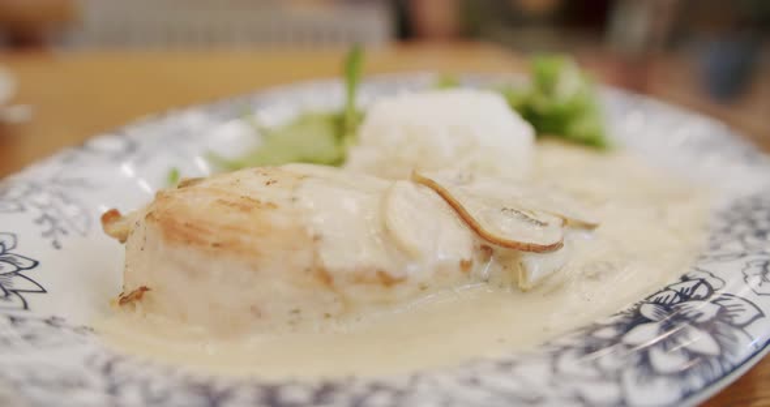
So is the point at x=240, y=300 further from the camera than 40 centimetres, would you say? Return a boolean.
false
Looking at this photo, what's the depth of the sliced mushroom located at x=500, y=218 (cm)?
26.1
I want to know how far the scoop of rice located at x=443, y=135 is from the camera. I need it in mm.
374
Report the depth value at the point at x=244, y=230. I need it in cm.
23.9
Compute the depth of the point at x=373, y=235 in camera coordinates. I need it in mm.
243
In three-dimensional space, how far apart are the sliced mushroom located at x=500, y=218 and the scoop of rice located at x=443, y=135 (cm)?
11.9
